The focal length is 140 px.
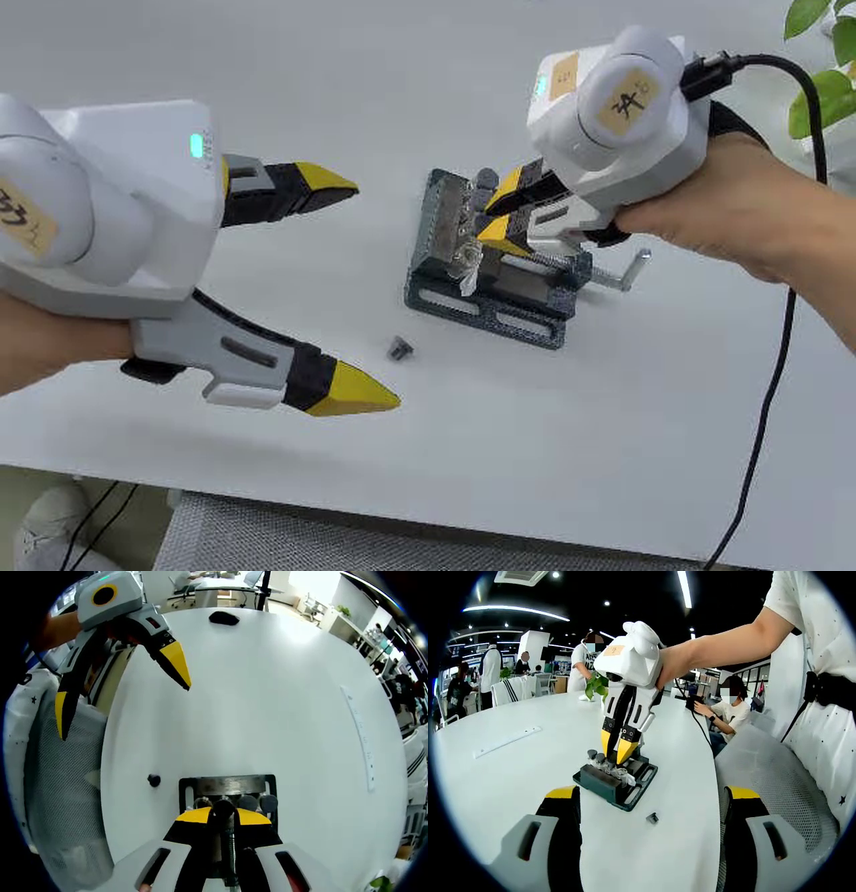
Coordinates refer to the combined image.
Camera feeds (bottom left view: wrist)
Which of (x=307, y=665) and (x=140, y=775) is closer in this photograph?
(x=140, y=775)

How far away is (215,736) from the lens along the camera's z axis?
212 millimetres

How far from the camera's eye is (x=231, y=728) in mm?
217

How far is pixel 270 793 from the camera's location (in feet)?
0.614

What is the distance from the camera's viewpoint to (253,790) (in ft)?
0.484

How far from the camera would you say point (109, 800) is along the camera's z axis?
0.565ft

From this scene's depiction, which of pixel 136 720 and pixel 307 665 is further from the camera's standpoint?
pixel 307 665

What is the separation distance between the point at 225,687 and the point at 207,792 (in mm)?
181

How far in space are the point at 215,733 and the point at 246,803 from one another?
119 millimetres

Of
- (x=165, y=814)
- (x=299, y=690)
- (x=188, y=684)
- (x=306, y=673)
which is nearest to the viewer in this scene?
(x=188, y=684)

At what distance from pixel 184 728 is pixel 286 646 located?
0.366m

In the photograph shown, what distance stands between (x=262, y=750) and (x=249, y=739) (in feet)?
0.085

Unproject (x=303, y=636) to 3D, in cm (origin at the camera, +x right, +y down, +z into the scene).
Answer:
(30.0, -38.6, 34.4)

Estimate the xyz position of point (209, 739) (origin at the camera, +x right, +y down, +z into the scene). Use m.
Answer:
(-0.017, -0.004, 0.211)

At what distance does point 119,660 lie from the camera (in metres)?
1.185

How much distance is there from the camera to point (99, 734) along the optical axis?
0.206 m

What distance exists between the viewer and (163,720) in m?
0.218
